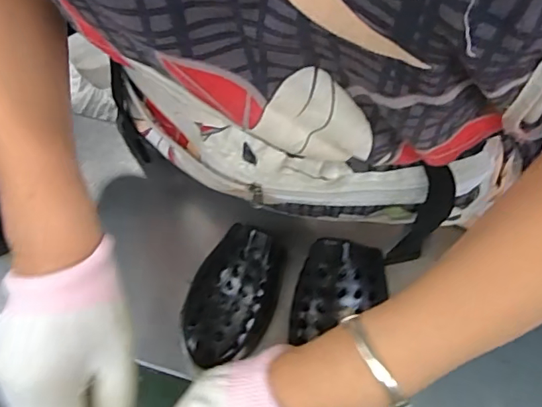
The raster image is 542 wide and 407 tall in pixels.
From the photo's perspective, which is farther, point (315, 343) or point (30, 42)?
point (30, 42)

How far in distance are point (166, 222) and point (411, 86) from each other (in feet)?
1.567

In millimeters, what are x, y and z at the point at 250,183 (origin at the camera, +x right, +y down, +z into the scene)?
(-15, -15, 362)

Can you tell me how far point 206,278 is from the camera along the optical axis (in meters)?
0.451

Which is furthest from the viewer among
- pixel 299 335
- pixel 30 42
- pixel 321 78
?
pixel 299 335

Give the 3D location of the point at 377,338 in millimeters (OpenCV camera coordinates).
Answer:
(53, 67, 244)

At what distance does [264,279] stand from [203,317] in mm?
63

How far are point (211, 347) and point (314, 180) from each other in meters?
0.172

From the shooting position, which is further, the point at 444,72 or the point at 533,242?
the point at 533,242

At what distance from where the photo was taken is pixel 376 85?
7.56 inches

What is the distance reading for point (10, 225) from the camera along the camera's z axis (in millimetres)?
281

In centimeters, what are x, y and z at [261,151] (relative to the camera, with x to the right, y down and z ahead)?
(-0.7, -3.6, 34.4)

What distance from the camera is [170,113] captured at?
1.213ft

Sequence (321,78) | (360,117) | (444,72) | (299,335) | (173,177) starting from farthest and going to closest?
(173,177) → (299,335) → (360,117) → (321,78) → (444,72)

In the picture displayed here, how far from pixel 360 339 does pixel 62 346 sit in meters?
0.151

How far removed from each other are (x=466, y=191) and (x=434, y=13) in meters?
0.247

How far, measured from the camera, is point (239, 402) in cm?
25.3

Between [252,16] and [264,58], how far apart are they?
26 mm

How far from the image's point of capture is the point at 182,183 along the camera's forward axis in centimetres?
54.2

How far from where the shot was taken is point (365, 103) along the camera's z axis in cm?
22.9

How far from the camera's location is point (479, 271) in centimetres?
22.9

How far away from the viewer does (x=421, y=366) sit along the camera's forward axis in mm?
239

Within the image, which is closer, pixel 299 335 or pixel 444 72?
pixel 444 72
